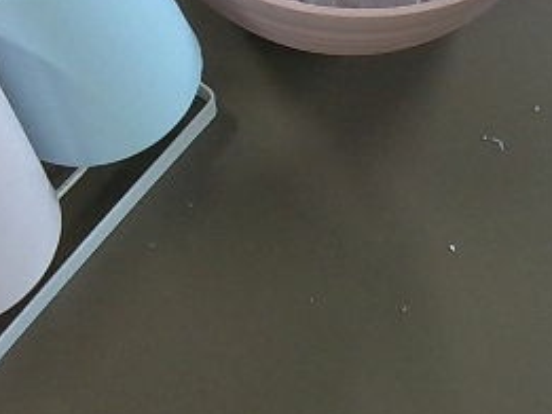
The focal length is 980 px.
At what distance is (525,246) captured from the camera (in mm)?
421

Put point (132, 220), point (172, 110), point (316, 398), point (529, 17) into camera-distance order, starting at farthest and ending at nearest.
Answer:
1. point (529, 17)
2. point (132, 220)
3. point (316, 398)
4. point (172, 110)

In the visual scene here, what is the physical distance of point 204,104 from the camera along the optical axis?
44.2cm

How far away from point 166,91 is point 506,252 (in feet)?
0.563

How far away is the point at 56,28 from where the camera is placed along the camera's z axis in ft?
0.963

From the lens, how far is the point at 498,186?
1.412 ft

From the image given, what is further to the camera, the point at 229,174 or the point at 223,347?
the point at 229,174

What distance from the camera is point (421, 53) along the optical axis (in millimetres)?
454

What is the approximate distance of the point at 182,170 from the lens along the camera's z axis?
435mm

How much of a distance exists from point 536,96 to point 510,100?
12 millimetres

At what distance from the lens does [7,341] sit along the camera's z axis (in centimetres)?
40.7

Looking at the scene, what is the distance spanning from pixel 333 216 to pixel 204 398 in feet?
0.307

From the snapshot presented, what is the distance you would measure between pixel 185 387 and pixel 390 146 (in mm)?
137

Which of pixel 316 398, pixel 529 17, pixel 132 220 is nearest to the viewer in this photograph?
pixel 316 398

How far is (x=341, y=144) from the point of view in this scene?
439mm

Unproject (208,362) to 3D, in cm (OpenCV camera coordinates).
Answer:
(-2.7, 6.3, 40.6)

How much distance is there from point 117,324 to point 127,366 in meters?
0.018

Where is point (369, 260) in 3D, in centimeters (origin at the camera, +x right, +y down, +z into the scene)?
(4.0, 2.3, 42.0)

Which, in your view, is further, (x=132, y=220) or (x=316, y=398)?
(x=132, y=220)

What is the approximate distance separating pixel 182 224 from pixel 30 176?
4.71 inches

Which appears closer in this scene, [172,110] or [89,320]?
[172,110]

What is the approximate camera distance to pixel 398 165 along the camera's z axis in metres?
0.435

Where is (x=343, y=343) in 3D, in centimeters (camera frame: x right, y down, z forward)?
(2.8, 5.6, 40.8)
